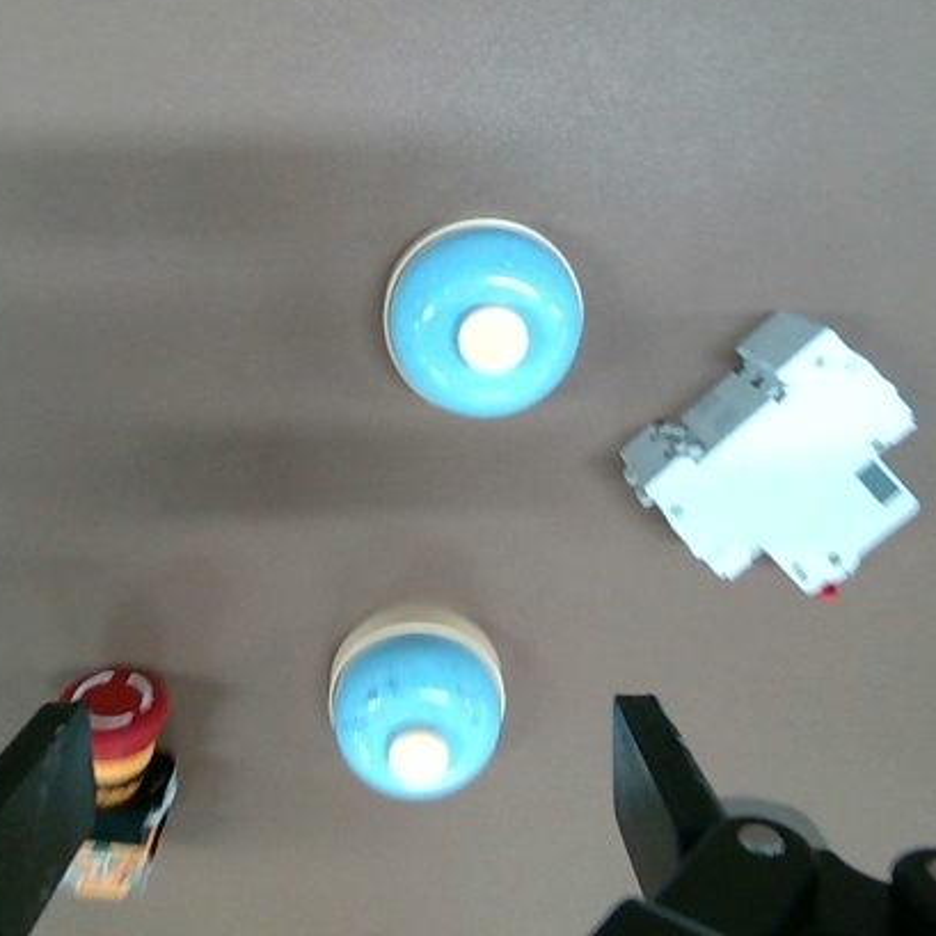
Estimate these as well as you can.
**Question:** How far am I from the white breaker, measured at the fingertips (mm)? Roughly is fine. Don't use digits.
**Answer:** One hundred sixty-five millimetres

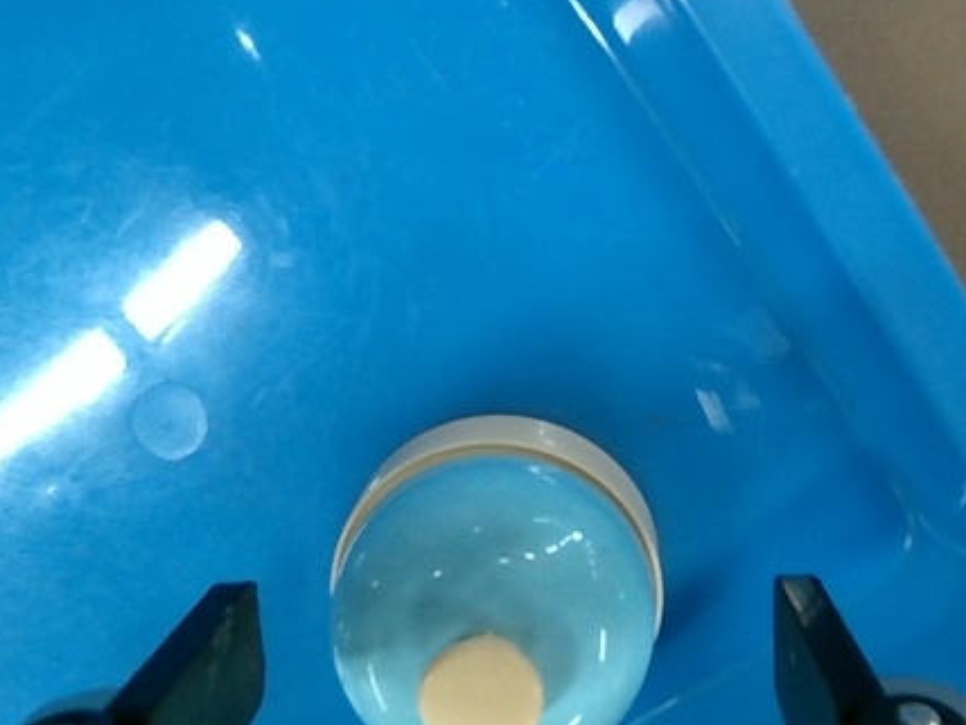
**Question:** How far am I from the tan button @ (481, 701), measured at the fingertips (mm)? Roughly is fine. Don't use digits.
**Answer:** Twenty-five millimetres

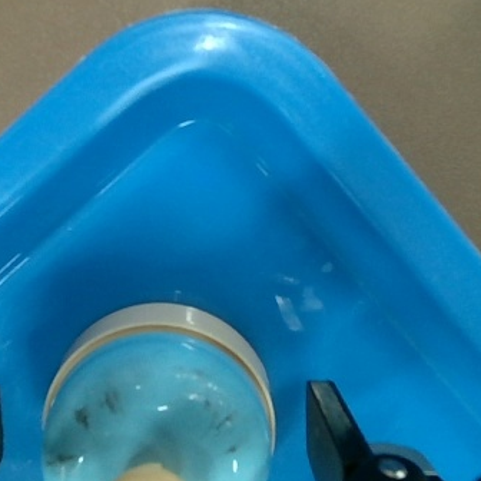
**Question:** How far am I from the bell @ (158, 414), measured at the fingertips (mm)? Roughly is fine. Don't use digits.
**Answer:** Thirty-six millimetres

